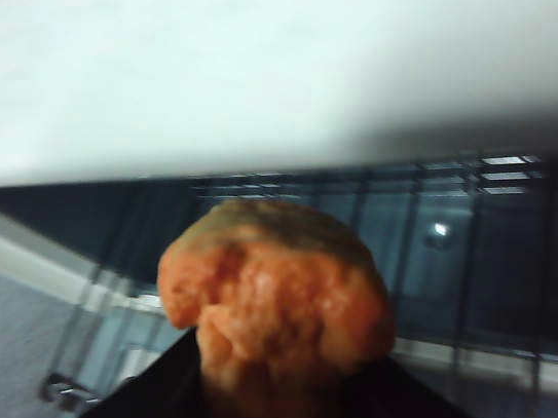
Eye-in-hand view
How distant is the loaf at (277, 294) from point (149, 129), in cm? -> Close to 3.5 centimetres.
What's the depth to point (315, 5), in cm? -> It's about 6.5 centimetres away.
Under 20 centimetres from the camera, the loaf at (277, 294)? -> yes
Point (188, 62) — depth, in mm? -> Roughly 75 millimetres from the viewpoint.
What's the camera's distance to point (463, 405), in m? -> Its depth is about 0.205 metres.
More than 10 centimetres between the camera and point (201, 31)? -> no
